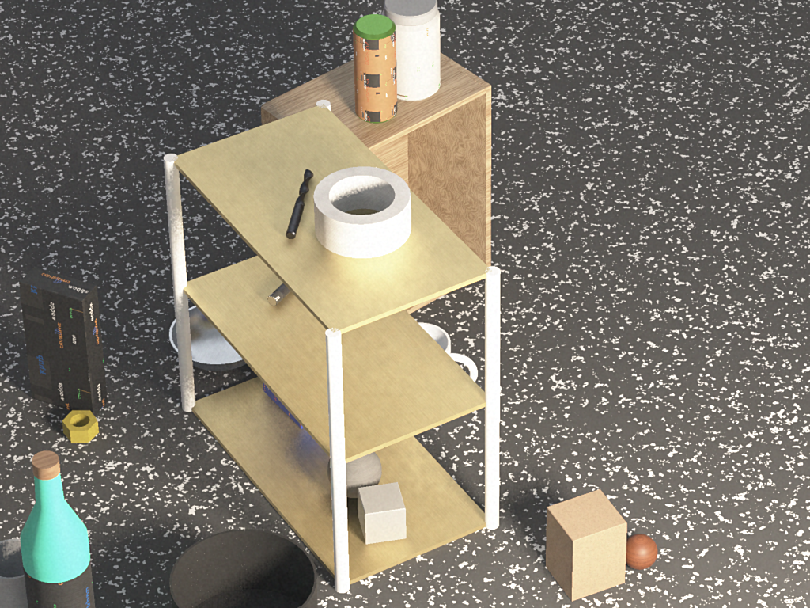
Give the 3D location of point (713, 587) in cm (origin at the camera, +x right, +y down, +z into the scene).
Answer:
(36.5, 33.5, 388.4)

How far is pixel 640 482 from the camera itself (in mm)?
4030

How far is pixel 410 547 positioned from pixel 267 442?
0.865ft

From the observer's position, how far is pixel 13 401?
4166 millimetres

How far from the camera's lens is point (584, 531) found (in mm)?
3820

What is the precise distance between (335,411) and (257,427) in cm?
41.8

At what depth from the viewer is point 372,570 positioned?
3906mm

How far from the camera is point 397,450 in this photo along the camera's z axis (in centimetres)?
407.3

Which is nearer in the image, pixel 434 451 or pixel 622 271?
pixel 434 451

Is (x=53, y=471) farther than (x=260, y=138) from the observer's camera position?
No

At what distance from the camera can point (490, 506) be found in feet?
12.941

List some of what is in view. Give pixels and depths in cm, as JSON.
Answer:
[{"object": "bottle", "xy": [54, 545], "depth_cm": 366.2}]

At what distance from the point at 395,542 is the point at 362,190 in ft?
1.448

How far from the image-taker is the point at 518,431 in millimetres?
4108

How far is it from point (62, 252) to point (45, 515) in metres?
0.815

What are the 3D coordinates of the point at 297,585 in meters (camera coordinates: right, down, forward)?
(-0.126, 0.330, 3.849)

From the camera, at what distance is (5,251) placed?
4409mm

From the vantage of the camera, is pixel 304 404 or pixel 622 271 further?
pixel 622 271
